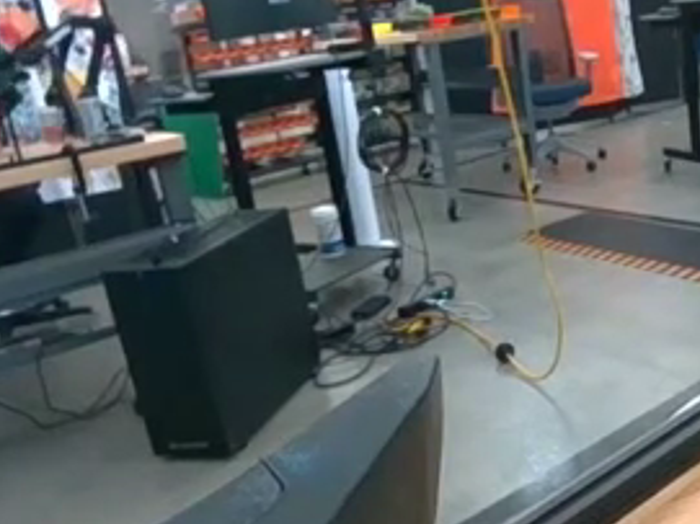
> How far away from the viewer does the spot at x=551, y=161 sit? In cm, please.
Looks like 490.0 centimeters.
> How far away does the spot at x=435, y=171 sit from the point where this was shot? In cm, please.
Its depth is about 497.3 centimeters.
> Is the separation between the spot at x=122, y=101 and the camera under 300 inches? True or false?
true
